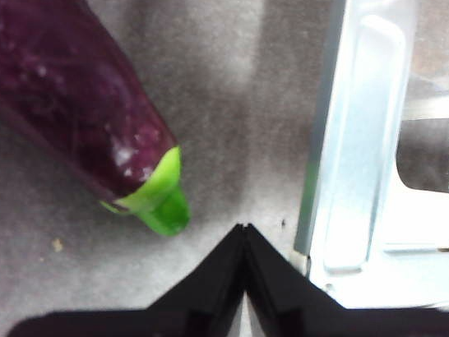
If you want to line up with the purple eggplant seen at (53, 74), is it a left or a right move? Left
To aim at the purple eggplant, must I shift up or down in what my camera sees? Up
